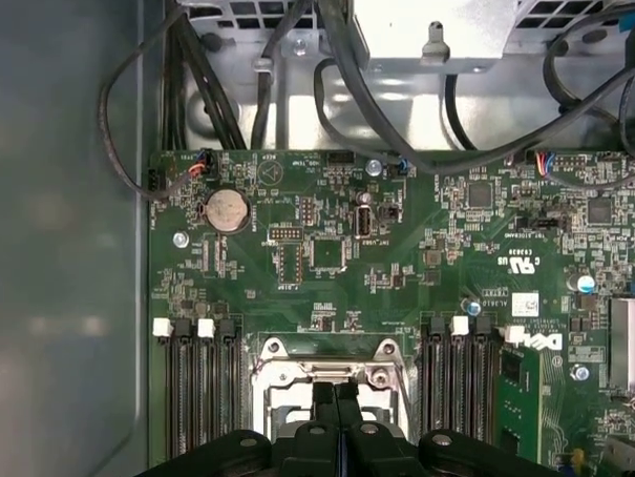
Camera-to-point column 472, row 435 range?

199 mm

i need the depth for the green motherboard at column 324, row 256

204 mm

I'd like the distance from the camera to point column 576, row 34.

212 mm

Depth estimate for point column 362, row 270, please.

203 mm

